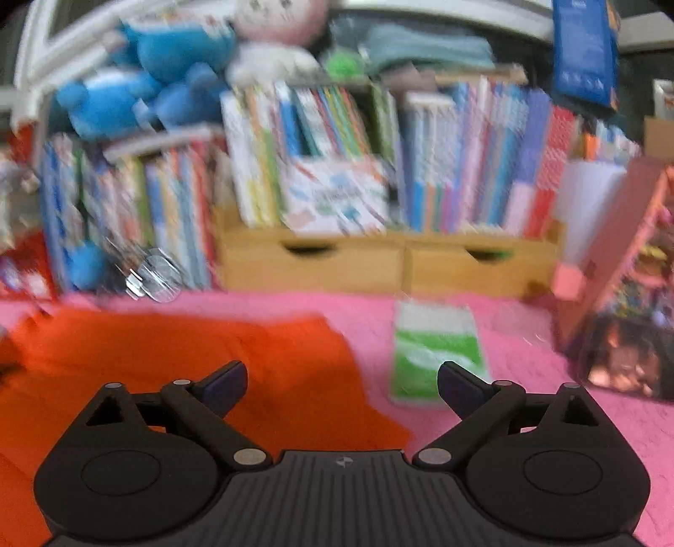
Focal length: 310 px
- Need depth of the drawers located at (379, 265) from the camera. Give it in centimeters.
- 39.4 cm.
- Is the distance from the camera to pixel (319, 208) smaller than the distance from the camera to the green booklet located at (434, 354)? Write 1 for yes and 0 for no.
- 0
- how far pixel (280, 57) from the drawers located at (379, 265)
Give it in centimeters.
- 34.9 cm.
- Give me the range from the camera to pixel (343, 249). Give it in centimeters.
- 38.9 cm.
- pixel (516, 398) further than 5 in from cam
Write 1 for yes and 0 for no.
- 0
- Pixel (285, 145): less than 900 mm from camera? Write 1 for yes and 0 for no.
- 1
